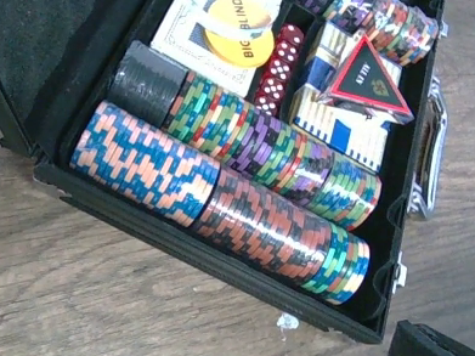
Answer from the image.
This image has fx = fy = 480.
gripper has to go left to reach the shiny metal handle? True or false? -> false
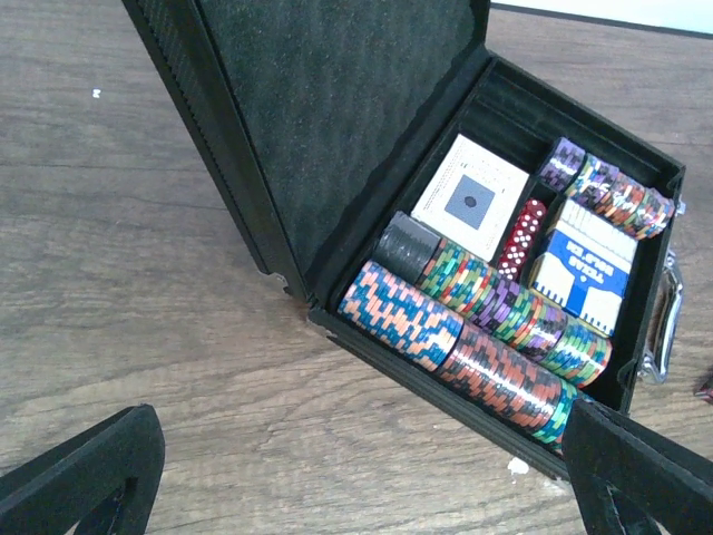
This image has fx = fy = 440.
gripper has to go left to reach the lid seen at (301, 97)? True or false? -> true
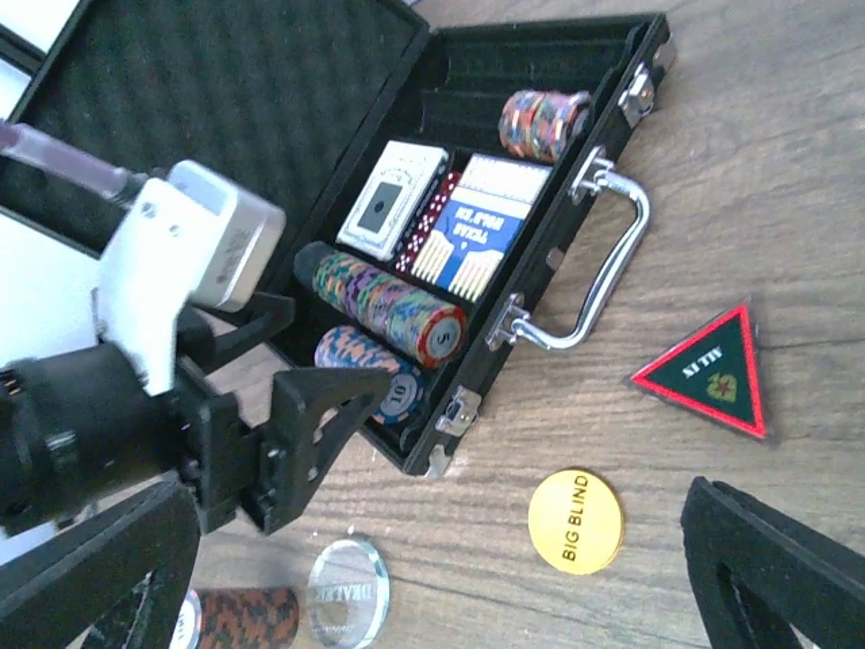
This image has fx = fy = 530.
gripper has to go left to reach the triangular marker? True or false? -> false
